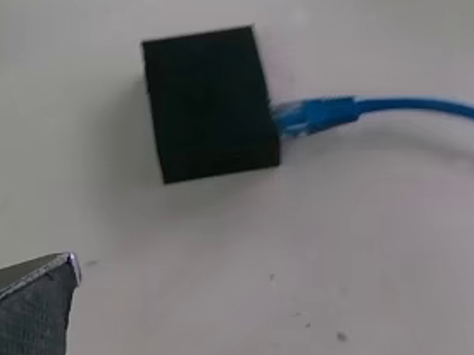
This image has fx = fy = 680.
* **object width the small black box (m):** 0.042
* **depth reading for the small black box (m):** 0.250
